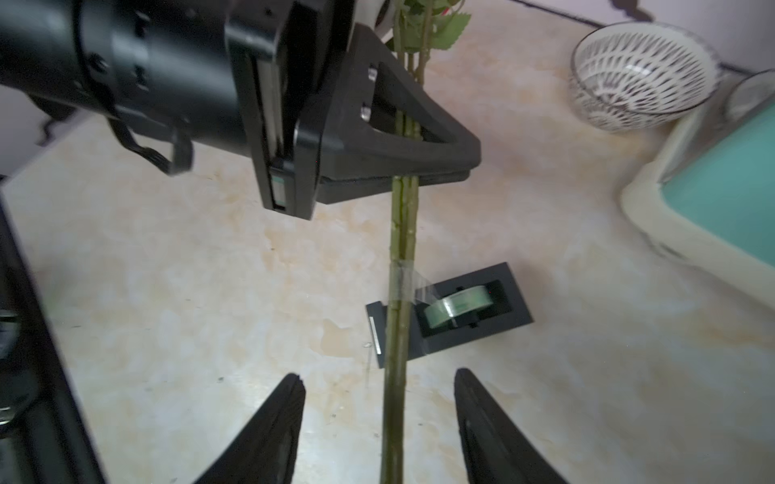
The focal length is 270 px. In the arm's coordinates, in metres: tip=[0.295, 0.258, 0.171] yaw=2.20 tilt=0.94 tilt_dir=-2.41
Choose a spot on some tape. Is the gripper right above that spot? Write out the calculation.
Tape: at (457, 308)
Spot straight below the gripper: (383, 387)
Error right in the image ≈ 0.041 m
Error up in the image ≈ 0.043 m
Image right, in the arm's axes = (cos(yaw), sin(yaw)) = (cos(2.20), sin(2.20)) = (-0.589, 0.808)
Image up, in the arm's axes = (-sin(yaw), cos(yaw)) = (-0.808, -0.589)
Move = error right * image right + error up * image up = 0.041 * (-0.589, 0.808) + 0.043 * (-0.808, -0.589) = (-0.059, 0.008) m
New position = tip + move = (0.295, 0.258) + (-0.059, 0.008) = (0.236, 0.266) m
Distance to move = sqrt((-0.059)^2 + 0.008^2) = 0.060 m
Lined up (within 0.02 m)? 0.060 >= 0.02, so no
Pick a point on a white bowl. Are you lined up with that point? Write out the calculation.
White bowl: at (641, 71)
Spot straight below the gripper: (383, 387)
Error right in the image ≈ 0.265 m
Error up in the image ≈ 0.279 m
Image right, in the arm's axes = (cos(yaw), sin(yaw)) = (cos(2.20), sin(2.20)) = (-0.589, 0.808)
Image up, in the arm's axes = (-sin(yaw), cos(yaw)) = (-0.808, -0.589)
Move = error right * image right + error up * image up = 0.265 * (-0.589, 0.808) + 0.279 * (-0.808, -0.589) = (-0.382, 0.050) m
New position = tip + move = (0.295, 0.258) + (-0.382, 0.050) = (-0.087, 0.308) m
Distance to move = sqrt((-0.382)^2 + 0.050^2) = 0.385 m
Lined up (within 0.02 m)? 0.385 >= 0.02, so no
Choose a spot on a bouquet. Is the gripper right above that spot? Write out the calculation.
Bouquet: at (402, 234)
Spot straight below the gripper: (383, 387)
Error right in the image ≈ 0.009 m
Error up in the image ≈ 0.057 m
Image right, in the arm's axes = (cos(yaw), sin(yaw)) = (cos(2.20), sin(2.20)) = (-0.589, 0.808)
Image up, in the arm's axes = (-sin(yaw), cos(yaw)) = (-0.808, -0.589)
Move = error right * image right + error up * image up = 0.009 * (-0.589, 0.808) + 0.057 * (-0.808, -0.589) = (-0.051, -0.026) m
New position = tip + move = (0.295, 0.258) + (-0.051, -0.026) = (0.244, 0.232) m
Distance to move = sqrt((-0.051)^2 + (-0.026)^2) = 0.057 m
Lined up (within 0.02 m)? 0.057 >= 0.02, so no
